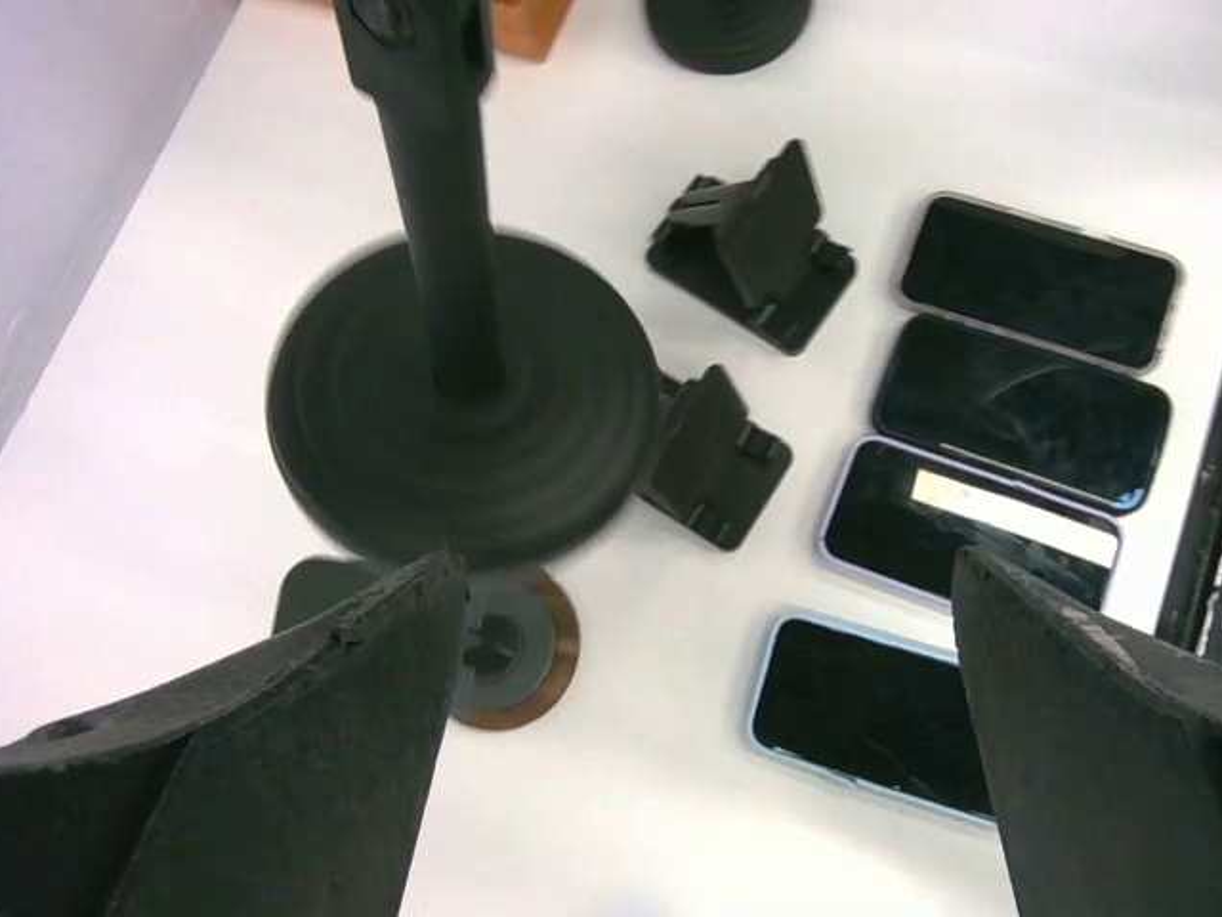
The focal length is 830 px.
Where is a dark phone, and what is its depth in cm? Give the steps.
Location: (858, 705)
Edge pixels: (865, 782), (905, 651)
Size in the image = √((905 - 865)² + (782 - 651)²) = 137 px
Real size ≈ 6.9 cm
Distance from the camera = focal length × real size / size in the image = 830 × 6.9 / 137 = 41.8 cm
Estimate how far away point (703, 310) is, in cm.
49.5
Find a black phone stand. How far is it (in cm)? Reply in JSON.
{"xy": [741, 249], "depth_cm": 41.2}
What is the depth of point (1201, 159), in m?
0.48
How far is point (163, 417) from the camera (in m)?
0.53
